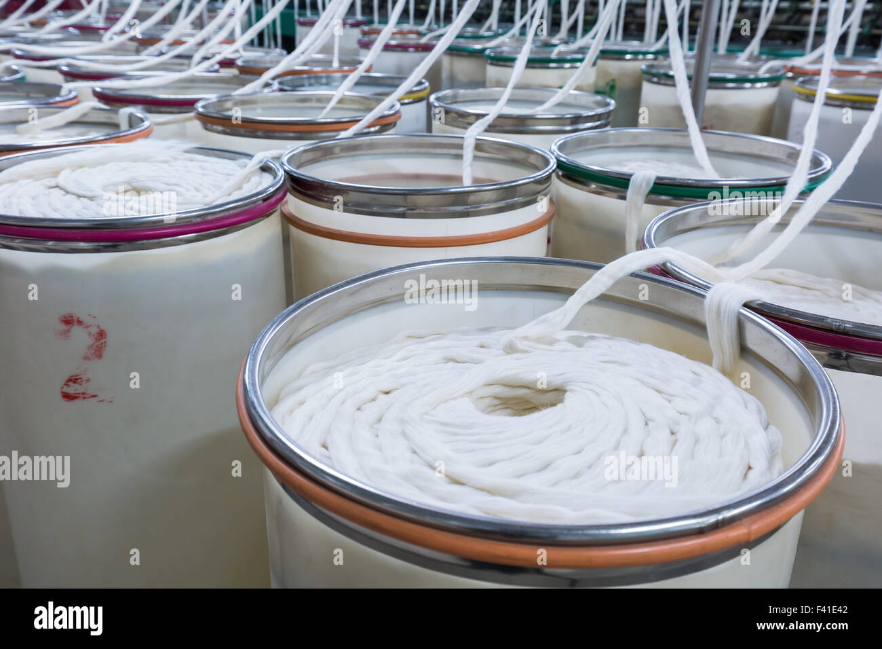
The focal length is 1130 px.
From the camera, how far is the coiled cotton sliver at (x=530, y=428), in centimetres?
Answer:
119.1 centimetres.
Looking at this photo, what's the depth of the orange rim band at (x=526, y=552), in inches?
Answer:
35.9 inches.
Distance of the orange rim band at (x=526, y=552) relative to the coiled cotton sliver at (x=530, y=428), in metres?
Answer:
0.289 metres.
